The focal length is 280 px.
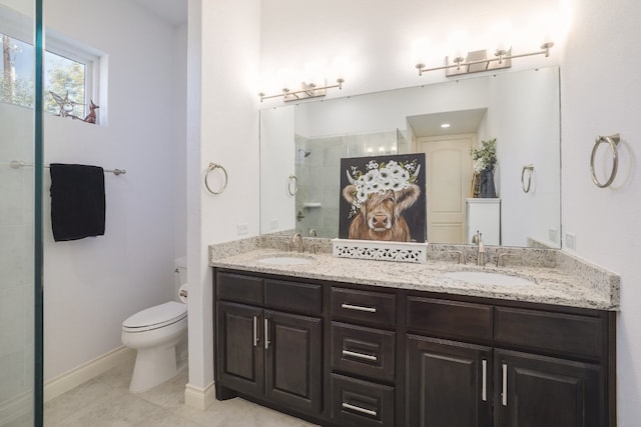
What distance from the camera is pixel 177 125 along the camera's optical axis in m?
2.75

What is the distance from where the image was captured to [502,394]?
1193mm

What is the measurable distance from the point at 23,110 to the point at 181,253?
1950 mm

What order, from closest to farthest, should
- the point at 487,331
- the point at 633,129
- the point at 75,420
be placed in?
the point at 633,129, the point at 487,331, the point at 75,420

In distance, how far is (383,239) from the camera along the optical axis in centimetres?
189

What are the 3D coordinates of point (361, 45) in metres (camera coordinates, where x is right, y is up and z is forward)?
(0.30, 1.24, 2.08)

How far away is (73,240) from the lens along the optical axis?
6.45 ft

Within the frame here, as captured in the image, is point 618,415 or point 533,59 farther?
point 533,59

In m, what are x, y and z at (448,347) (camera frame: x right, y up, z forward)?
(0.57, -0.60, 1.27)

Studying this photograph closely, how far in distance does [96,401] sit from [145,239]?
46.9 inches

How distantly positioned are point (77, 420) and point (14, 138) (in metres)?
1.62

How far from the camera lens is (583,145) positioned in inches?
51.6

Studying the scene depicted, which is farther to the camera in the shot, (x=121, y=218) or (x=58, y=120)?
(x=121, y=218)

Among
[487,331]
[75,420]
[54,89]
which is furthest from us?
[54,89]

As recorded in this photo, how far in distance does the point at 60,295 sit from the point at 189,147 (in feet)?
4.43

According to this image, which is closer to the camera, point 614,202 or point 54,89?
point 614,202

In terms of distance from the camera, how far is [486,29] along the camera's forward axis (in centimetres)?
176

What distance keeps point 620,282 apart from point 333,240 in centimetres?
141

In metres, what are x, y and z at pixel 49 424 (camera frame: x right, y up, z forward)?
(-1.53, -1.20, 1.60)

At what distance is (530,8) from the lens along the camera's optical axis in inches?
65.4

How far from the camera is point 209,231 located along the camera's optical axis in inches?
72.7

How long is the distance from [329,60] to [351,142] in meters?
0.68

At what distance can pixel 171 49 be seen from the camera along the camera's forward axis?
8.95 feet
